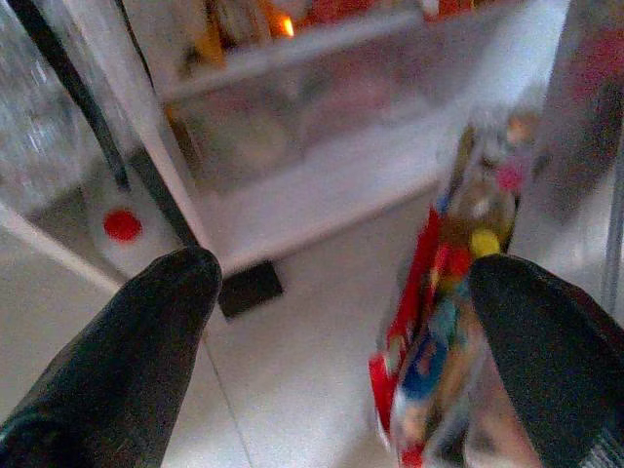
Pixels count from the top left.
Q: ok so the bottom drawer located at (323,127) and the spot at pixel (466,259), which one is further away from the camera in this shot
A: the bottom drawer located at (323,127)
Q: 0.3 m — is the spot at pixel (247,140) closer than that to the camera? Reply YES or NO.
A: NO
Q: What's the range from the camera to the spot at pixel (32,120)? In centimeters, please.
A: 23.4 cm
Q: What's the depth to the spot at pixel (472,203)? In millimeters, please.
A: 487 mm
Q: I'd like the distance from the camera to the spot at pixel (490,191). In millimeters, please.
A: 469 mm
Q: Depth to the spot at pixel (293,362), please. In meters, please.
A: 0.680 m
